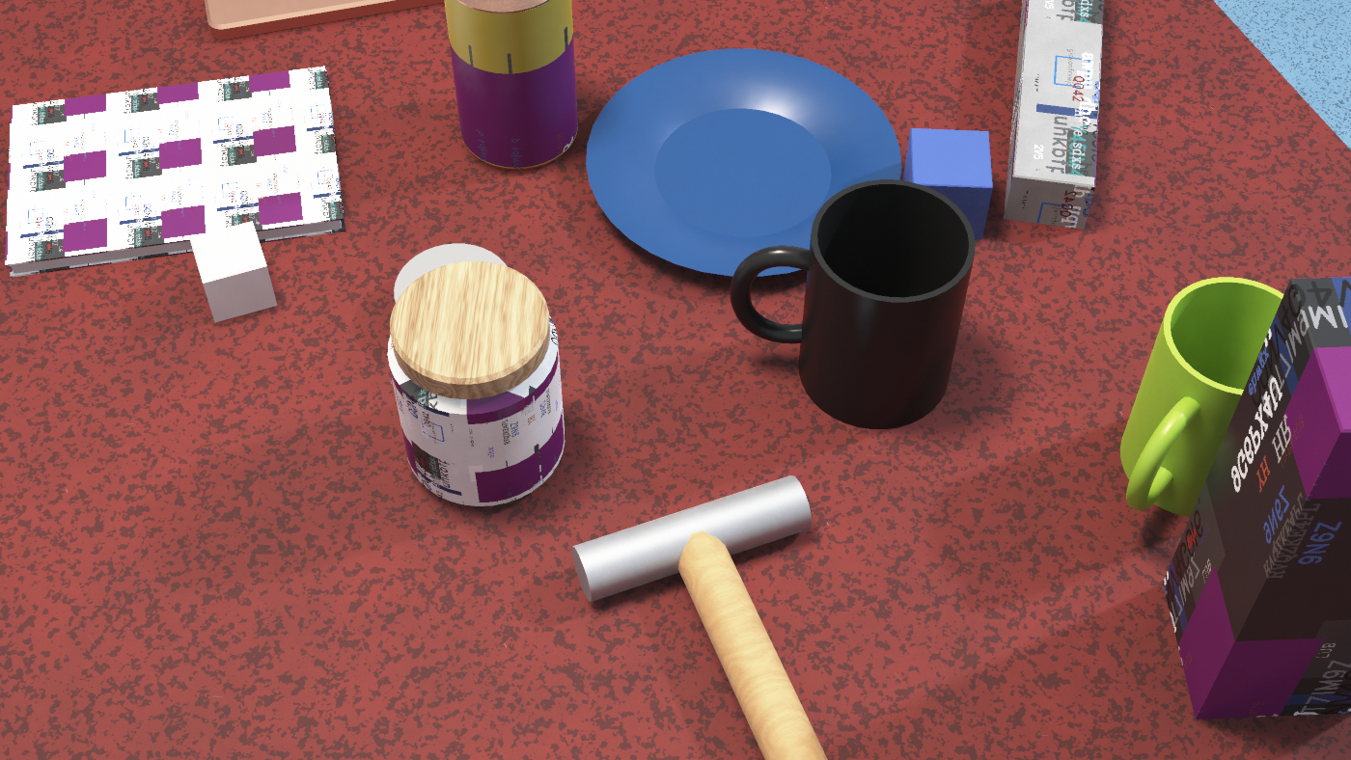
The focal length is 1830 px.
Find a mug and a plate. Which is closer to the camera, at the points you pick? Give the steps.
Mug: at (859, 331), depth ≈ 85.3 cm
Plate: at (732, 154), depth ≈ 101.8 cm
Comparison: 85.3 < 101.8
Closer to the camera: mug
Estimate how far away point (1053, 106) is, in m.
0.999
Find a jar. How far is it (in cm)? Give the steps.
Position in the image: (477, 383)
Edges: (456, 262), (502, 503)
Size in pixels = sqrt((502 - 456)^2 + (503 - 262)^2) = 245 px
Physical size ≈ 11.8 cm
Depth = focal length * physical size / size in pixels = 1830 * 11.8 / 245 = 88.1 cm
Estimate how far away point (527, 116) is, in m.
0.979
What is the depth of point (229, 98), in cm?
103.4
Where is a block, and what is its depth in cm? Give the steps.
Position in the image: (234, 271)
Edges: (221, 230), (246, 313)
Size in pixels = sqrt((246 - 221)^2 + (313 - 230)^2) = 87 px
Physical size ≈ 4.4 cm
Depth = focal length * physical size / size in pixels = 1830 * 4.4 / 87 = 92.6 cm
